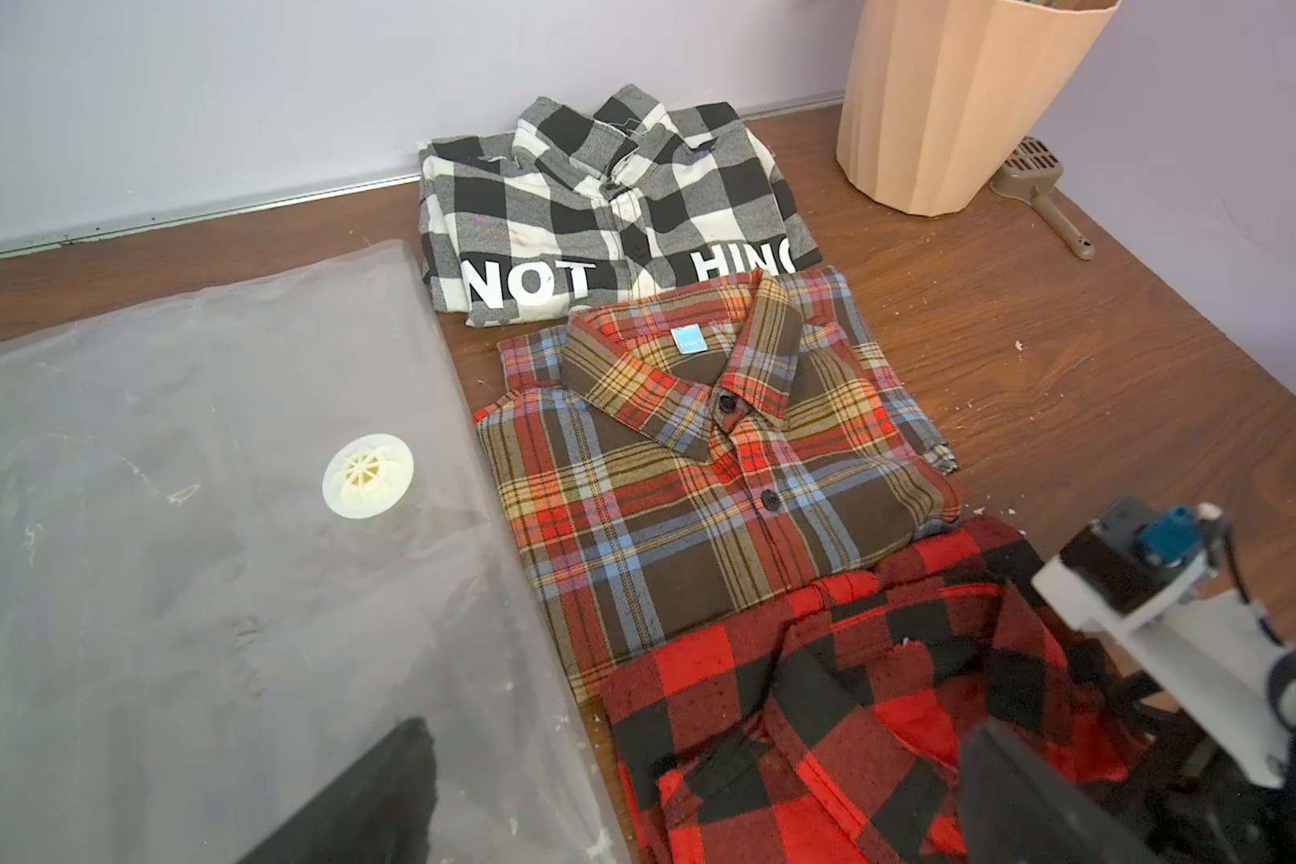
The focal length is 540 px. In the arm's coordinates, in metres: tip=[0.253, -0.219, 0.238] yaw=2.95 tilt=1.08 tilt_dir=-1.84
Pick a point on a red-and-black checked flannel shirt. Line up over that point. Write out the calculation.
Red-and-black checked flannel shirt: pixel (794, 722)
Going straight down, the gripper lands at: (630, 781)
Offset right in the picture ≈ 0.074 m
Offset up in the picture ≈ 0.022 m
Picture right, in the arm's axes = (cos(yaw), sin(yaw)) = (cos(2.95), sin(2.95)) = (-0.982, 0.190)
Picture up, in the arm's axes = (-sin(yaw), cos(yaw)) = (-0.190, -0.982)
Move = offset right × picture right + offset up × picture up = 0.074 × (-0.982, 0.190) + 0.022 × (-0.190, -0.982) = (-0.077, -0.008) m
Goal = tip + move = (0.253, -0.219) + (-0.077, -0.008) = (0.176, -0.227) m
Distance to move = √((-0.077)² + (-0.008)²) = 0.077 m
Lined up before moving (within 0.02 m)? 0.077 ≥ 0.02, so no
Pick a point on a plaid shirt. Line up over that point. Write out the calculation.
Plaid shirt: pixel (629, 202)
Going straight down, the gripper lands at: (630, 781)
Offset right in the picture ≈ -0.027 m
Offset up in the picture ≈ 0.384 m
Picture right, in the arm's axes = (cos(yaw), sin(yaw)) = (cos(2.95), sin(2.95)) = (-0.982, 0.190)
Picture up, in the arm's axes = (-sin(yaw), cos(yaw)) = (-0.190, -0.982)
Move = offset right × picture right + offset up × picture up = -0.027 × (-0.982, 0.190) + 0.384 × (-0.190, -0.982) = (-0.046, -0.382) m
Goal = tip + move = (0.253, -0.219) + (-0.046, -0.382) = (0.207, -0.601) m
Distance to move = √((-0.046)² + (-0.382)²) = 0.385 m
Lined up before moving (within 0.02 m)? 0.385 ≥ 0.02, so no
